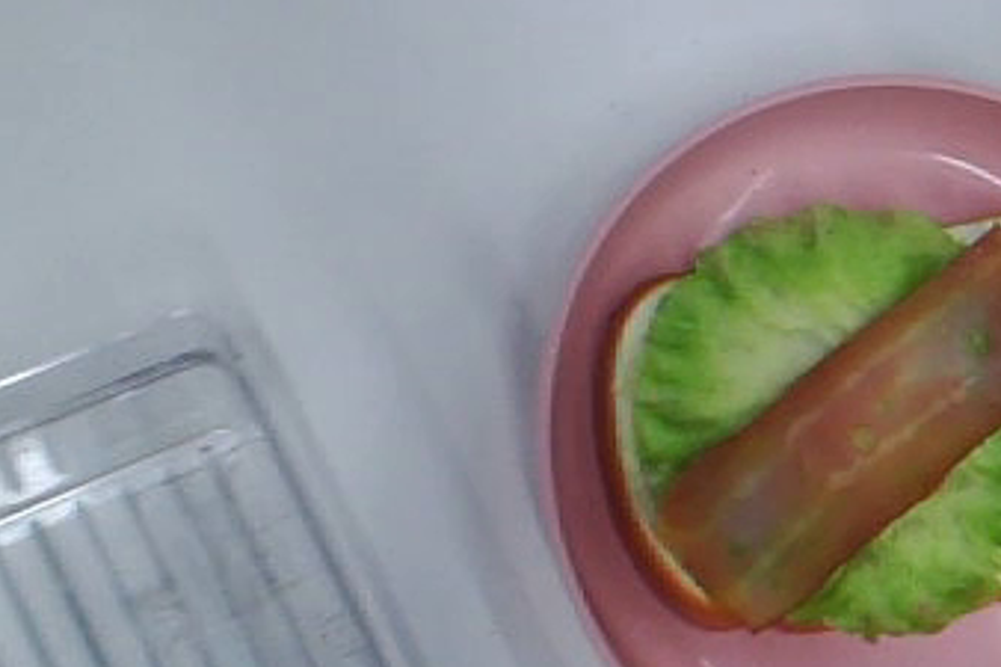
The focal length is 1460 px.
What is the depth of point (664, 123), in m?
0.418
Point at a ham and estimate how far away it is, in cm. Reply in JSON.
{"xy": [872, 428], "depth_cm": 37.4}
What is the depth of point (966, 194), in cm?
41.9
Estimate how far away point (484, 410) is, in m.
0.392
